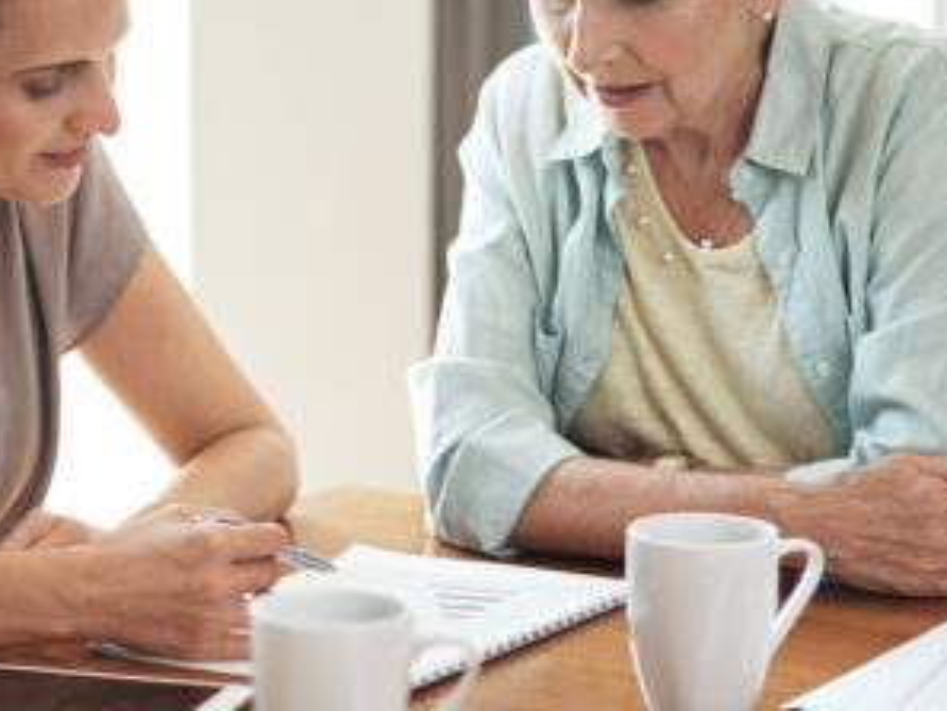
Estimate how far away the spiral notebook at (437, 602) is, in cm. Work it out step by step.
Edges: (99, 652), (622, 586)
Physical span: about 33.0 cm
Span in the image = sqrt((622 - 99)^2 + (652 - 586)^2) = 527 px
Focal length: about 2070 px
Distance = focal length * physical span / span in the image = 2070 * 33.0 / 527 = 129.6 cm
